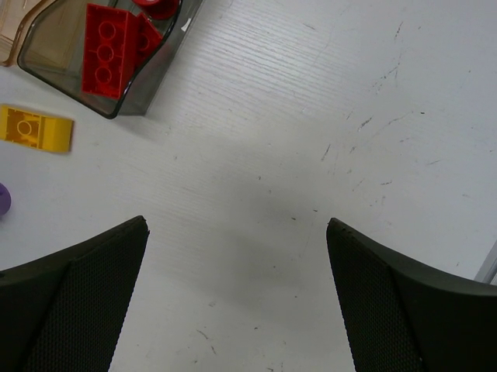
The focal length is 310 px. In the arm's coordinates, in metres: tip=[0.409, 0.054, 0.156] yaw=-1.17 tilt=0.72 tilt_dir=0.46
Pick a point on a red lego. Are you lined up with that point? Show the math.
Red lego: at (111, 36)
Going straight down, the gripper lands at: (249, 182)
Error right in the picture ~ -0.103 m
Error up in the picture ~ 0.116 m
Picture right, in the arm's axes = (cos(yaw), sin(yaw)) = (cos(-1.17), sin(-1.17)) = (0.390, -0.921)
Picture up, in the arm's axes = (-sin(yaw), cos(yaw)) = (0.921, 0.390)
Move = error right * picture right + error up * picture up = -0.103 * (0.390, -0.921) + 0.116 * (0.921, 0.390) = (0.067, 0.140) m
New position = tip + move = (0.409, 0.054) + (0.067, 0.140) = (0.476, 0.194) m
Distance to move = sqrt(0.067**2 + 0.140**2) = 0.155 m
Lined up (within 0.02 m)? 0.155 >= 0.02, so no
